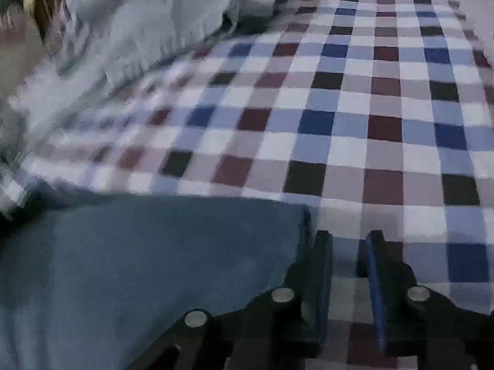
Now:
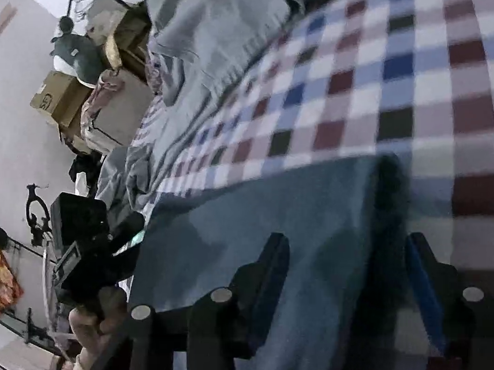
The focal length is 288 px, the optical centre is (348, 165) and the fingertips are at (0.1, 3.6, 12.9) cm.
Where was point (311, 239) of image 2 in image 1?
[217, 276]
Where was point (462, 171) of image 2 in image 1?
[366, 236]
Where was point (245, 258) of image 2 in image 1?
[141, 277]
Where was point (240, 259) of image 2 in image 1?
[133, 277]
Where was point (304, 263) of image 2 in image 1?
[215, 298]
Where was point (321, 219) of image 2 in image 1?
[233, 258]
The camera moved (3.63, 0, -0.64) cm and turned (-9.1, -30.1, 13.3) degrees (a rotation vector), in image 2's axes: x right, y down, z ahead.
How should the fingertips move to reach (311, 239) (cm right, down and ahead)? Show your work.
Match in image 1: (217, 276)
Lens distortion: too large to triangulate
Estimated depth: about 14.6 cm
Right of the camera: about -1.9 cm
Down from the camera: about 3.9 cm
From the fingertips = (right, down, depth) - fingertips = (-1.9, 3.9, 14.6) - (0.1, 3.6, 12.9) = (-2.0, 0.3, 1.7) cm
Between the fingers? no
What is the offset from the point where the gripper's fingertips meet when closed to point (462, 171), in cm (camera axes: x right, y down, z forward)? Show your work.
Match in image 1: (366, 236)
Lens distortion: small
With the camera's turn undone = (366, 236) rotated by (9.1, 30.1, -13.3) degrees = (550, 171)
Parallax in x = 550 - 462 = 88 px
Pixels from centre = 550 - 348 = 202 px
Depth = (focal length * move right - pixels from centre * move ahead) / parallax = (288 * 3.63 - 202 * (-0.64)) / 88 = (1045.44 - (-129.28)) / 88 = 1174.72 / 88 = 13.3 cm
Right of the camera: about 5.6 cm
Down from the camera: about 0.3 cm
From the fingertips = (right, down, depth) - fingertips = (5.6, 0.3, 13.3) - (0.1, 3.6, 12.9) = (5.5, -3.3, 0.4) cm
Between the fingers? no
